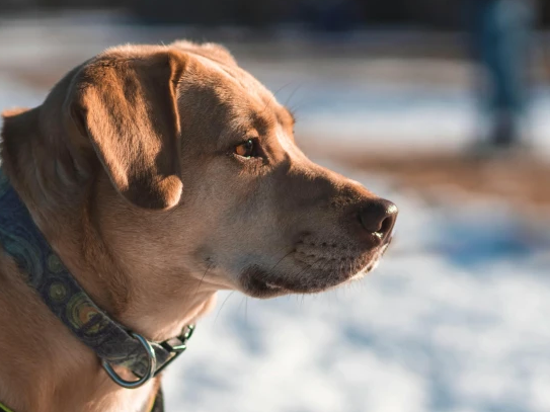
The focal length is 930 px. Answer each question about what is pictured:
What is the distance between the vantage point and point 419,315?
213 inches

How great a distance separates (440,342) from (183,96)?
2.73 m

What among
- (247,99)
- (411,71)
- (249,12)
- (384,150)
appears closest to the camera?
(247,99)

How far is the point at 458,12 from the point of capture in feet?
97.1

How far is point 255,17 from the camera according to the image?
35682 millimetres

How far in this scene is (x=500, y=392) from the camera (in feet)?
14.6

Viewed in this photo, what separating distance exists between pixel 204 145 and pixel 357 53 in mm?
22273

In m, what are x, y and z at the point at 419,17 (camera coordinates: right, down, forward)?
(5.07, -6.61, 32.96)

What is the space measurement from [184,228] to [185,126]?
31 centimetres

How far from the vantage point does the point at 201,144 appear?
8.97 ft

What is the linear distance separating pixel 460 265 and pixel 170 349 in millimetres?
3908

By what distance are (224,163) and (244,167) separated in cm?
7

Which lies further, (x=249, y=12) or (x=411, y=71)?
(x=249, y=12)

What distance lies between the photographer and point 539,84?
17364 mm

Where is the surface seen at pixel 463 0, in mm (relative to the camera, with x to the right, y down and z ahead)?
(2215, -2422, 11094)

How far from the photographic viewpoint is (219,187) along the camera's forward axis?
9.01 feet

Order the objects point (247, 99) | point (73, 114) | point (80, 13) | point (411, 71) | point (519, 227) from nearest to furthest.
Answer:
point (73, 114) < point (247, 99) < point (519, 227) < point (411, 71) < point (80, 13)

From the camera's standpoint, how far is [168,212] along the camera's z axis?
2652 mm

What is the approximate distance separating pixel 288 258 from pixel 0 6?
4642cm

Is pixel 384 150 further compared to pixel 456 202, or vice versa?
pixel 384 150

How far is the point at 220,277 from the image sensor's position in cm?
273

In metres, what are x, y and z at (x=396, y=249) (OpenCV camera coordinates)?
(0.86, 0.31, 6.66)

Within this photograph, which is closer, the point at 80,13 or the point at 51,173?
the point at 51,173
